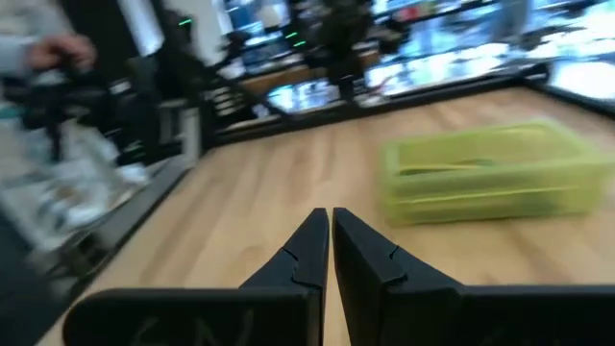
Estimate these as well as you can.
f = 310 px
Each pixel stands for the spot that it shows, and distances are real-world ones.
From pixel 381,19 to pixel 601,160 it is 39.4 centimetres.
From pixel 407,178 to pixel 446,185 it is 4.0 centimetres.
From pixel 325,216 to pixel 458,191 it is 28.2 centimetres.
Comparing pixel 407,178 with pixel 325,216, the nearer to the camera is pixel 325,216.
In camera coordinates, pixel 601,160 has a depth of 28.3 centimetres.
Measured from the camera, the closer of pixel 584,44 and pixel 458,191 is pixel 458,191.
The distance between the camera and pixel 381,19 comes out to 54.6 centimetres.
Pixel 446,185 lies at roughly 33.3 centimetres from the camera.
